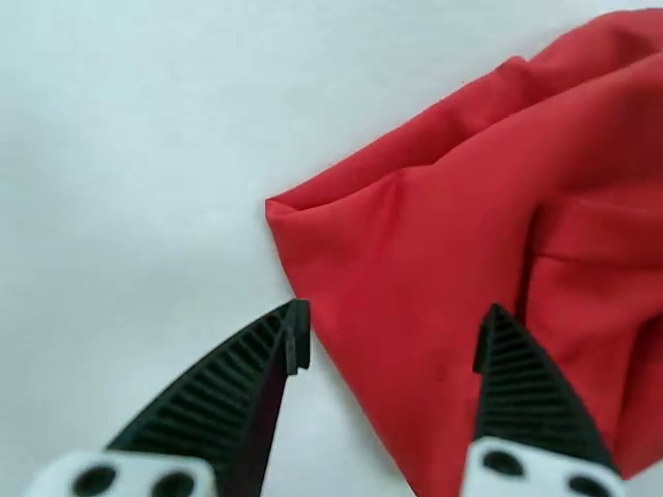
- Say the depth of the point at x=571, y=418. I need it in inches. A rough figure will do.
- 3 in.
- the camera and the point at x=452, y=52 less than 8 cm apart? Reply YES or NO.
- NO.
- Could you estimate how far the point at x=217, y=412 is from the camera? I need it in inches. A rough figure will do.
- 4 in.
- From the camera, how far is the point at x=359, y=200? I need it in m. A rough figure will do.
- 0.19 m.
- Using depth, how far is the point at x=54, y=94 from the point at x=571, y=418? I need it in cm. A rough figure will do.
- 21 cm.
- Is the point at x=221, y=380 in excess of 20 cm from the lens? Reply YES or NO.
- NO.
